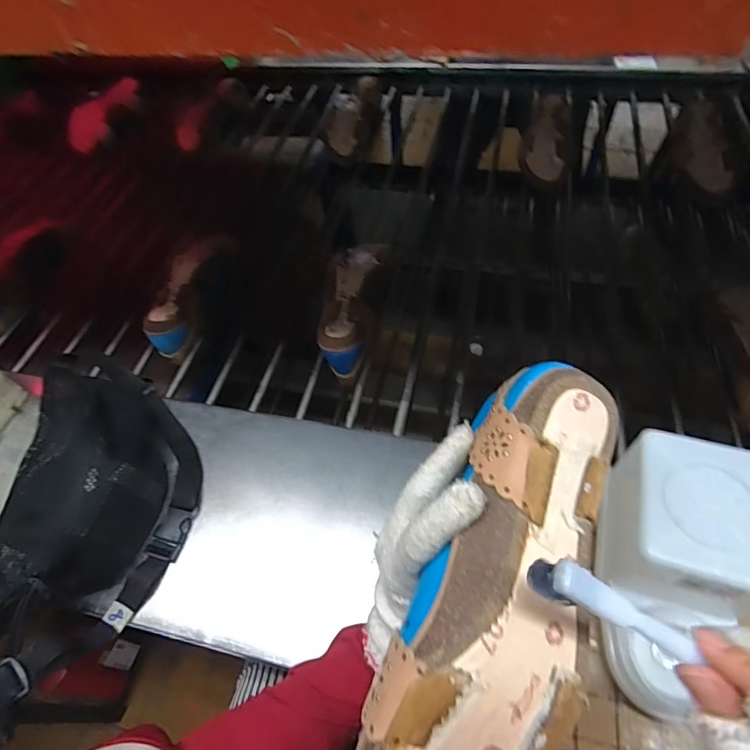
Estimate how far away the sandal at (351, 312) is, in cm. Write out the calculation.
Opposite edges: (373, 244), (341, 381)
Actual span ≈ 20.1 cm
Span in pixels = √((373 - 341)² + (381 - 244)²) = 141 px
Focal length ≈ 460 px
Distance from the camera = focal length · actual span / span in pixels = 460 · 20.1 / 141 = 65.6 cm
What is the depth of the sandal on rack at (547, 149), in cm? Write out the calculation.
Opposite edges: (547, 94), (543, 192)
Actual span ≈ 18.2 cm
Span in pixels = √((547 - 543)² + (192 - 94)²) = 98 px
Distance from the camera = focal length · actual span / span in pixels = 460 · 18.2 / 98 = 85.4 cm
